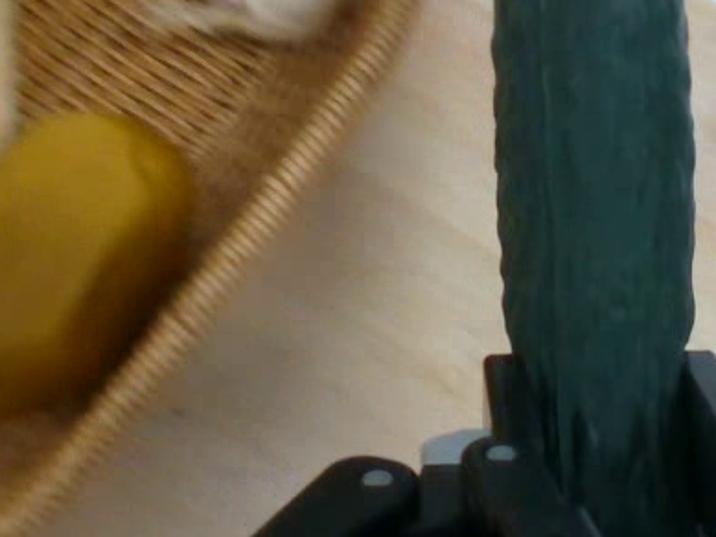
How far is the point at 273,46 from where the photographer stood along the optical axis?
374 millimetres

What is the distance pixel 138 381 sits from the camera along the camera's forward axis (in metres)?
0.286

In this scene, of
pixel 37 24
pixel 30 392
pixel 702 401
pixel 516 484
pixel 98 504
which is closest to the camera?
pixel 516 484

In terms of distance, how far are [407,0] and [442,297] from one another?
0.333ft

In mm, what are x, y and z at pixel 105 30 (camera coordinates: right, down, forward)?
(-83, -79, 379)

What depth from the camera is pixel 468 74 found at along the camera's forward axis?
38.3 cm

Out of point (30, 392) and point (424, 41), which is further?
point (424, 41)

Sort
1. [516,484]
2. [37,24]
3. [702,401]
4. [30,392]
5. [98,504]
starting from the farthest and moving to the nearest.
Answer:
1. [37,24]
2. [98,504]
3. [30,392]
4. [702,401]
5. [516,484]

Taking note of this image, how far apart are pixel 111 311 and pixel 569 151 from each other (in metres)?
0.172

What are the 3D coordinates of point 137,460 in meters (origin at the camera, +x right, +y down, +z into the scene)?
(-0.069, 0.060, 0.353)

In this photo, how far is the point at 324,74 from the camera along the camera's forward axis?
0.345 meters

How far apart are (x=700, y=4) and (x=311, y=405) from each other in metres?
0.196

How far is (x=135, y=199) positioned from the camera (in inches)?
12.18

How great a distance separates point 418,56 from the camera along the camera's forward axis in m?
0.385

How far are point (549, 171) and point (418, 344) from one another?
18.8cm

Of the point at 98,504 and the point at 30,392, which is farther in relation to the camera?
the point at 98,504

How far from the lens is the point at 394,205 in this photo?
14.66 inches

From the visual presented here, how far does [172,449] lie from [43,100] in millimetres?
122

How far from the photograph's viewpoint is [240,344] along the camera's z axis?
0.361 meters

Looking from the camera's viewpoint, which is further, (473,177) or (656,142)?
(473,177)

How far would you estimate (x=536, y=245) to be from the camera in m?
0.180

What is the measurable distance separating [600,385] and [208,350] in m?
0.206

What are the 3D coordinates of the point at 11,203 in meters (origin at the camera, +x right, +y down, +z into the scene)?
(-0.092, -0.017, 0.307)
